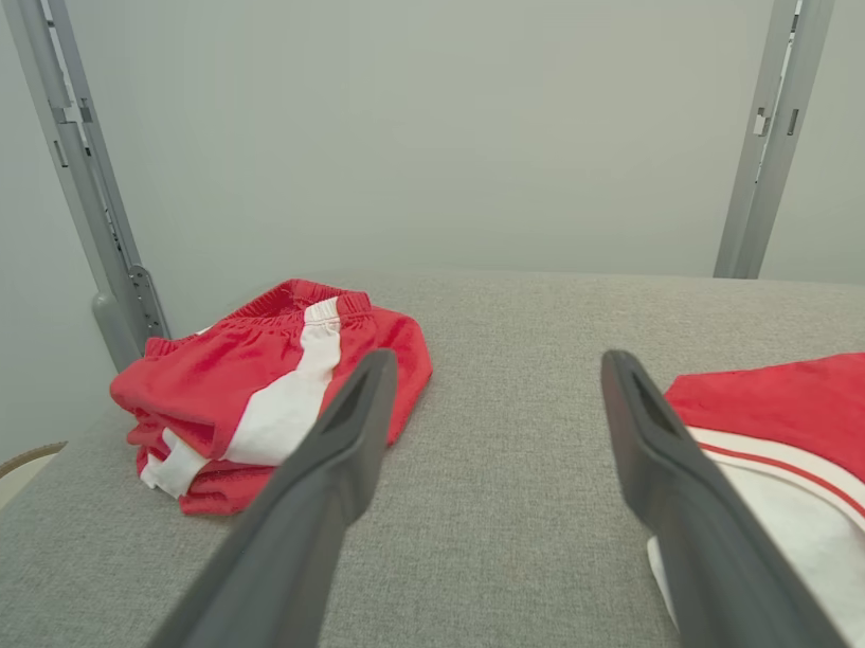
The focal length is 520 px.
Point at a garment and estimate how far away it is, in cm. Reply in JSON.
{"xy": [228, 390], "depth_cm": 26.4}
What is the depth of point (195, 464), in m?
0.246
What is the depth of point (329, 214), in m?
0.807
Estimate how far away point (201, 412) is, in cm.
23.8
